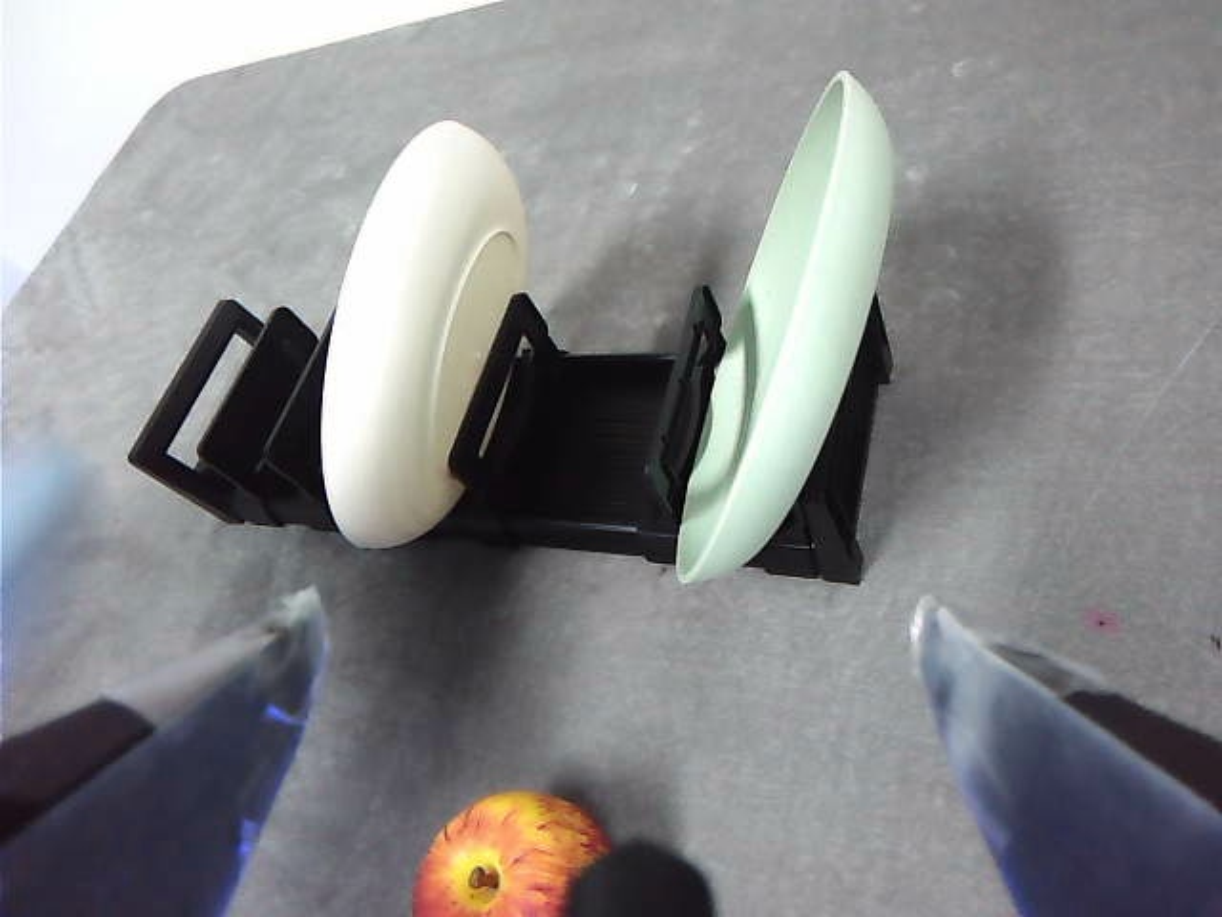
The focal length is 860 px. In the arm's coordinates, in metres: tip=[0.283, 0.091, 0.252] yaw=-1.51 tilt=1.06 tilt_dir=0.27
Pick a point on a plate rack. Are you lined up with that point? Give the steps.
Plate rack: pixel (575, 449)
Where the gripper would land, going straight down: (844, 908)
Gap right in the image ~ -0.110 m
Gap up in the image ~ 0.226 m
Image right, in the arm's axes = (cos(yaw), sin(yaw)) = (cos(-1.51), sin(-1.51)) = (0.061, -0.998)
Image up, in the arm's axes = (-sin(yaw), cos(yaw)) = (0.998, 0.061)
Move = gap right * image right + gap up * image up = -0.110 * (0.061, -0.998) + 0.226 * (0.998, 0.061) = (0.219, 0.124) m
New position = tip + move = (0.283, 0.091) + (0.219, 0.124) = (0.502, 0.215) m
Length of the move = sqrt(0.219**2 + 0.124**2) = 0.252 m
Lined up (within 0.02 m)? 0.252 >= 0.02, so no
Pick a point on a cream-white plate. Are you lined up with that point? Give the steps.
Cream-white plate: pixel (422, 352)
Where the gripper would land, going straight down: (844, 908)
Gap right in the image ~ -0.114 m
Gap up in the image ~ 0.170 m
Image right, in the arm's axes = (cos(yaw), sin(yaw)) = (cos(-1.51), sin(-1.51)) = (0.061, -0.998)
Image up, in the arm's axes = (-sin(yaw), cos(yaw)) = (0.998, 0.061)
Move = gap right * image right + gap up * image up = -0.114 * (0.061, -0.998) + 0.170 * (0.998, 0.061) = (0.163, 0.124) m
New position = tip + move = (0.283, 0.091) + (0.163, 0.124) = (0.446, 0.215) m
Length of the move = sqrt(0.163**2 + 0.124**2) = 0.205 m
Lined up (within 0.02 m)? 0.205 >= 0.02, so no
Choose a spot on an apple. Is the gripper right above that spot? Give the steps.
Apple: pixel (512, 853)
Where the gripper would land, going straight down: (844, 908)
Gap right in the image ~ -0.104 m
Gap up in the image ~ 0.012 m
Image right, in the arm's axes = (cos(yaw), sin(yaw)) = (cos(-1.51), sin(-1.51)) = (0.061, -0.998)
Image up, in the arm's axes = (-sin(yaw), cos(yaw)) = (0.998, 0.061)
Move = gap right * image right + gap up * image up = -0.104 * (0.061, -0.998) + 0.012 * (0.998, 0.061) = (0.006, 0.105) m
New position = tip + move = (0.283, 0.091) + (0.006, 0.105) = (0.289, 0.196) m
Length of the move = sqrt(0.006**2 + 0.105**2) = 0.105 m
Lined up (within 0.02 m)? 0.105 >= 0.02, so no
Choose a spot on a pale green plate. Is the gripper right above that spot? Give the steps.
Pale green plate: pixel (802, 316)
Where the gripper would land, going straight down: (844, 908)
Gap right in the image ~ 0.029 m (as if seen from straight overhead; perspective puts the point's pixel left of the landing spot)
Gap up in the image ~ 0.121 m
Image right, in the arm's axes = (cos(yaw), sin(yaw)) = (cos(-1.51), sin(-1.51)) = (0.061, -0.998)
Image up, in the arm's axes = (-sin(yaw), cos(yaw)) = (0.998, 0.061)
Move = gap right * image right + gap up * image up = 0.029 * (0.061, -0.998) + 0.121 * (0.998, 0.061) = (0.123, -0.022) m
New position = tip + move = (0.283, 0.091) + (0.123, -0.022) = (0.406, 0.069) m
Length of the move = sqrt(0.123**2 + (-0.022)**2) = 0.125 m
Lined up (within 0.02 m)? 0.125 >= 0.02, so no
